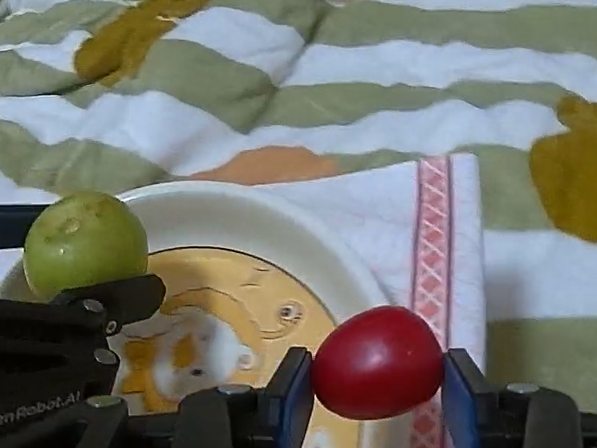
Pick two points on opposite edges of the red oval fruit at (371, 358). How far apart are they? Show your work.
Physical span ~ 2.6 cm
Edges: (351, 317), (400, 414)
Span in pixels = sqrt((400 - 351)**2 + (414 - 317)**2) = 109 px
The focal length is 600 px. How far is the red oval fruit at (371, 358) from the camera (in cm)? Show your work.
Depth = focal length * physical span / span in pixels = 600 * 2.6 / 109 = 14.3 cm
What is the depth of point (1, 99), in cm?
64.6
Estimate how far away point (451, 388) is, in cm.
12.8
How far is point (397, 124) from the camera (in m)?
0.517
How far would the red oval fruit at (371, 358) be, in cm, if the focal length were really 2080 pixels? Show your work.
Depth = focal length * physical span / span in pixels = 2080 * 2.6 / 109 = 49.6 cm
